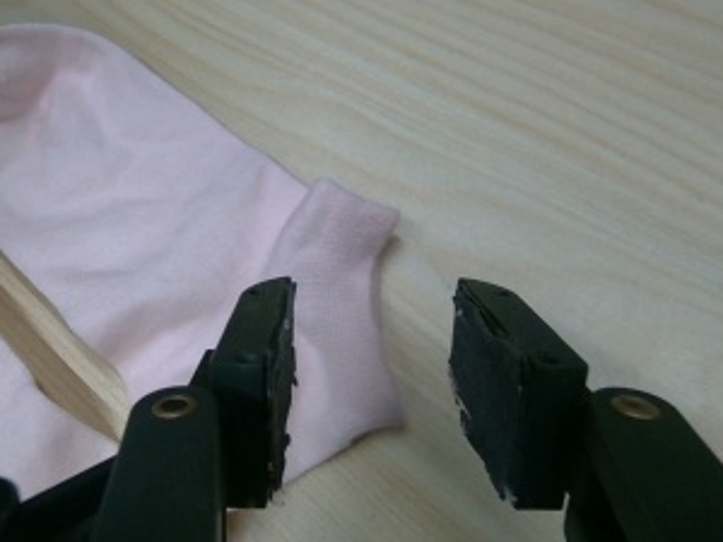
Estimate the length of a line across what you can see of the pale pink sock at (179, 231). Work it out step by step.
True size ≈ 8.2 cm
Edges: (105, 356), (234, 139)
Apparent size = √((234 − 105)² + (356 − 139)²) = 252 px
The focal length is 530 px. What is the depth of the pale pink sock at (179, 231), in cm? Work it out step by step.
Distance = focal length × true size ÷ apparent size = 530 × 8.2 ÷ 252 = 17.2 cm
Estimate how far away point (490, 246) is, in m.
0.15
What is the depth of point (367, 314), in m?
0.15
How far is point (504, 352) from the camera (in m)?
0.08
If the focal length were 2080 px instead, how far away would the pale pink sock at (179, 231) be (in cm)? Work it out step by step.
Distance = focal length × true size ÷ apparent size = 2080 × 8.2 ÷ 252 = 67.7 cm
